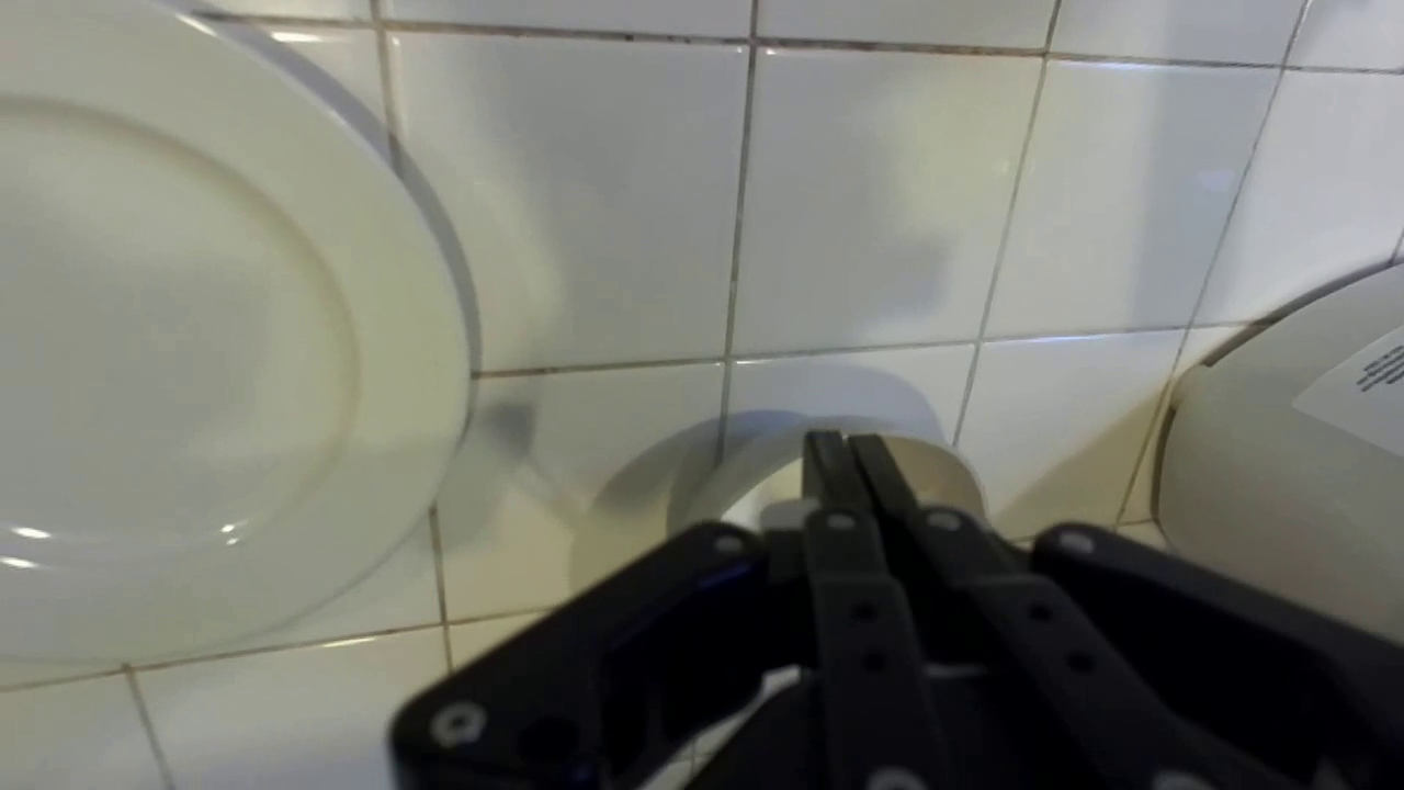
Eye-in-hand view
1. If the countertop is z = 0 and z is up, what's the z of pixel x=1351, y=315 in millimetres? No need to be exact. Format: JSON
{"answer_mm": 28}
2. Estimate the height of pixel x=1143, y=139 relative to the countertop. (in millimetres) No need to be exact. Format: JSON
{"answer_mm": 0}
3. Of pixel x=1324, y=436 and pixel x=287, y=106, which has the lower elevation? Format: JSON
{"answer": "pixel x=287, y=106"}
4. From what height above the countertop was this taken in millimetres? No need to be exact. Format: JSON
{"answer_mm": 264}
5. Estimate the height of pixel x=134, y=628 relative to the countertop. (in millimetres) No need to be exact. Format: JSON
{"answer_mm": 21}
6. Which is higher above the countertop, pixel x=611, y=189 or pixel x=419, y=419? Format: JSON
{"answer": "pixel x=419, y=419"}
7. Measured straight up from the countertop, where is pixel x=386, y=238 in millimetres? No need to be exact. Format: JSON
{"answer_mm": 20}
